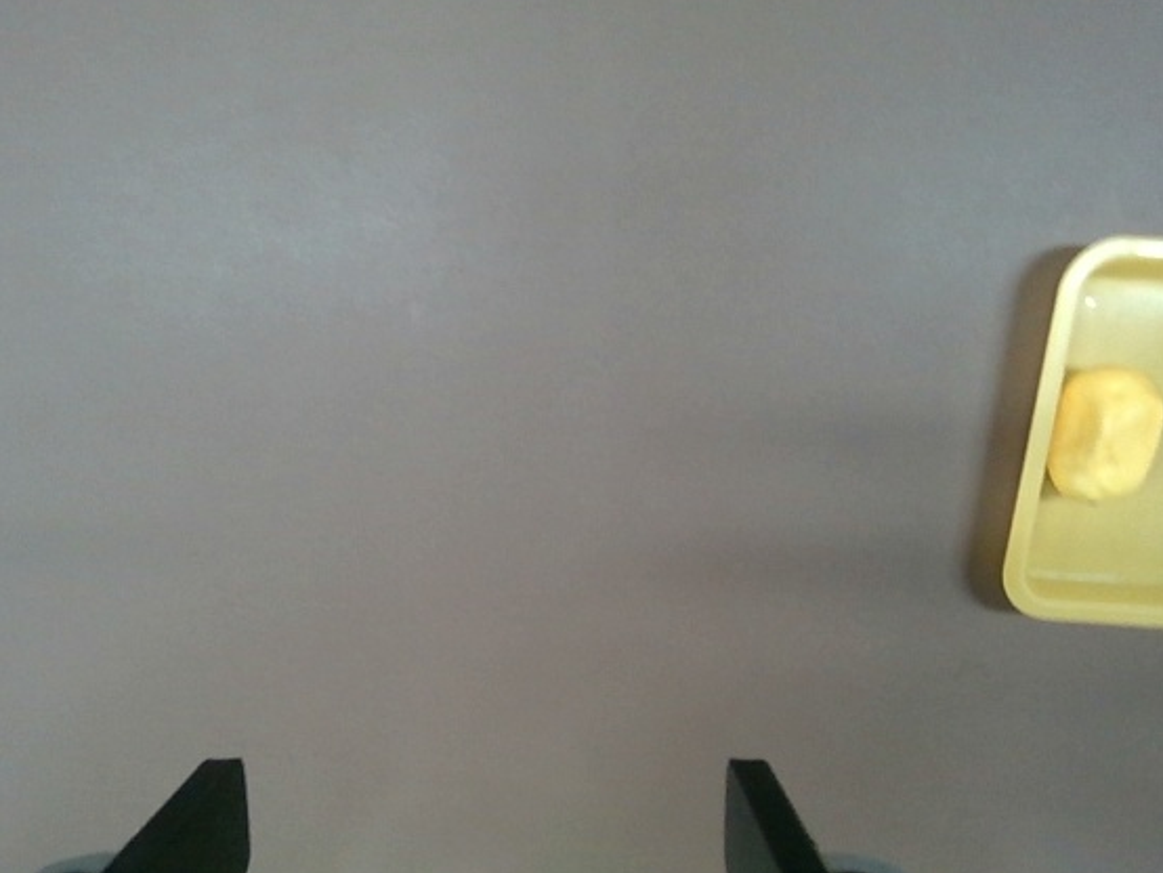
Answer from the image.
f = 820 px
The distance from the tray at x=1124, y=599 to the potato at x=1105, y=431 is 0.139 metres.
